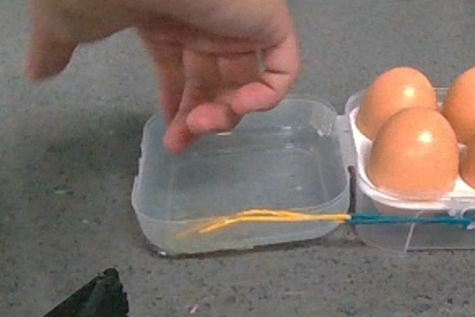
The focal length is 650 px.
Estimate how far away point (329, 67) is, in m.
0.485
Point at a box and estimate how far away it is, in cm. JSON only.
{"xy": [288, 156], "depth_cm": 37.9}
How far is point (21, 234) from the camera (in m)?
0.311
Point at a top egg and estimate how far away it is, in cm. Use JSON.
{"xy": [404, 86], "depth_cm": 33.3}
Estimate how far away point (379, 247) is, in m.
0.315
